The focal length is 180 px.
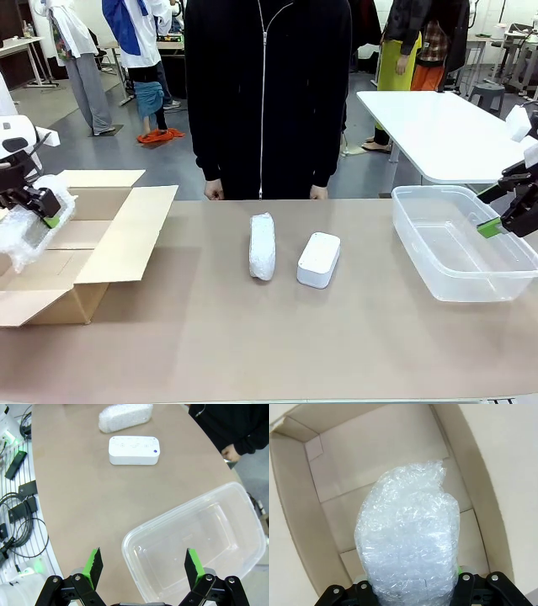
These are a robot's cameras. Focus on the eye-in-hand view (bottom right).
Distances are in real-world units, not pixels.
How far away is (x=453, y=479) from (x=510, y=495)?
11.6cm

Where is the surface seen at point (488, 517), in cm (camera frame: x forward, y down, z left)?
(23.1, 1.6, -11.5)

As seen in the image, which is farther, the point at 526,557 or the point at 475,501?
the point at 475,501

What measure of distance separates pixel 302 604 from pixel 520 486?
32.5cm

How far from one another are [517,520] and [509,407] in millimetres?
134

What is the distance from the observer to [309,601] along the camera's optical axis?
0.211m

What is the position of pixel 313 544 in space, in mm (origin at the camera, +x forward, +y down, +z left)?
(251, 59, 136)

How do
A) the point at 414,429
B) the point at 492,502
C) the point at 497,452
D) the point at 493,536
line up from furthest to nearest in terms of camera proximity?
1. the point at 414,429
2. the point at 493,536
3. the point at 492,502
4. the point at 497,452

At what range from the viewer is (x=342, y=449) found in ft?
0.983

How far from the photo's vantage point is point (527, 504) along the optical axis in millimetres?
180

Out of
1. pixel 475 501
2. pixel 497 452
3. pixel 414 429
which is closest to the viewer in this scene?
pixel 497 452

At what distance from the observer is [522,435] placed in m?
0.174

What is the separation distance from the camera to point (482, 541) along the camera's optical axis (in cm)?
28.8

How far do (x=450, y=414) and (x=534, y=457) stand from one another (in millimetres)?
122

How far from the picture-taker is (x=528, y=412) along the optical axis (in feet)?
0.555

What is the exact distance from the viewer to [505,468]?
18.0 cm

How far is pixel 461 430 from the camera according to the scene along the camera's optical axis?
20.6 cm

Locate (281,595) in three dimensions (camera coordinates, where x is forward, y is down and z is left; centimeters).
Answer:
(20.8, 13.4, 18.2)

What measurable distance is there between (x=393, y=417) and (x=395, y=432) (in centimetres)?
3.0

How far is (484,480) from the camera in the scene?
0.662 ft

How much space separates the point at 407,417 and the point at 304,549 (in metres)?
0.260

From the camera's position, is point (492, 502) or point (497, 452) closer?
point (497, 452)

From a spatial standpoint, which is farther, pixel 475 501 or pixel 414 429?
pixel 414 429
